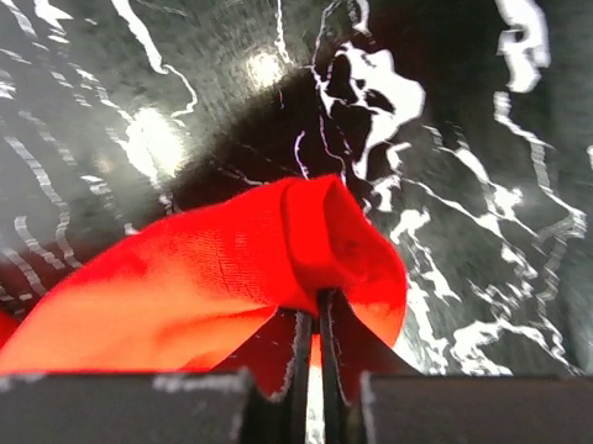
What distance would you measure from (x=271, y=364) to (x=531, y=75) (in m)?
0.151

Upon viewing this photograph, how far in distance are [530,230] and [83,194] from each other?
22.9 cm

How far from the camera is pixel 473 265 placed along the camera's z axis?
227mm

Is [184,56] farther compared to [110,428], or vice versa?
[184,56]

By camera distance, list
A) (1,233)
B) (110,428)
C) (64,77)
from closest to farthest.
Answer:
(110,428)
(64,77)
(1,233)

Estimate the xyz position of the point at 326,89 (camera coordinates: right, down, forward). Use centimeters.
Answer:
(1.3, -5.5, 19.9)

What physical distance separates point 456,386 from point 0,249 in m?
0.349

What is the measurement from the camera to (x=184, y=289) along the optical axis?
146 millimetres

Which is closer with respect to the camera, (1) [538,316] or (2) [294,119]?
(2) [294,119]

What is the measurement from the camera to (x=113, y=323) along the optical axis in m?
0.163

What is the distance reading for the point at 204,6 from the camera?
19.4 centimetres

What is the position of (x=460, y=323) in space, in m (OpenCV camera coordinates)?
(0.086, 0.053, 0.249)

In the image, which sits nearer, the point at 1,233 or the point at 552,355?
the point at 552,355

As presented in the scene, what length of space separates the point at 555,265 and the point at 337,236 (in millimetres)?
133

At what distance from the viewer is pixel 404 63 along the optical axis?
18.4cm

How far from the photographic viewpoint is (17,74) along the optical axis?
0.778 feet

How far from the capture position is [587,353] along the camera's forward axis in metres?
0.237

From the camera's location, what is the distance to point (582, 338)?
23.3cm

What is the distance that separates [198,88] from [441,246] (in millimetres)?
132

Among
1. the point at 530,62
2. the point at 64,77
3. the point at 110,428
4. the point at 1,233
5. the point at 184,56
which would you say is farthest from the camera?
the point at 1,233

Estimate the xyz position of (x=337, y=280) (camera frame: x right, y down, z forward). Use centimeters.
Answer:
(1.2, 1.6, 13.4)

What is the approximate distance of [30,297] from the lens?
33.9 centimetres

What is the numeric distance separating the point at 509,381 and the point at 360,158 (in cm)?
18.4
